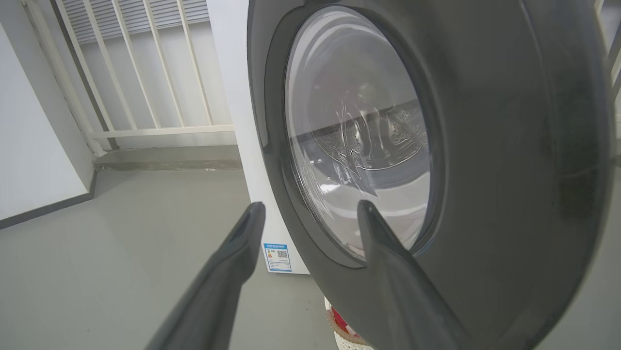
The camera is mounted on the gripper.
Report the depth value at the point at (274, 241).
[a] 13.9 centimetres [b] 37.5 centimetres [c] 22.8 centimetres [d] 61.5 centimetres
[d]
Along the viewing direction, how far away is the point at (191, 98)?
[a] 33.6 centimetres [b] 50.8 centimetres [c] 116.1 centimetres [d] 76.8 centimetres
[c]
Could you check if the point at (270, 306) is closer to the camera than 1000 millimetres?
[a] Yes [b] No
[a]
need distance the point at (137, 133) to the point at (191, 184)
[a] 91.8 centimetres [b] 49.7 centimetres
[b]
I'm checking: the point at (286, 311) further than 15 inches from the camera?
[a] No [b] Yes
[b]
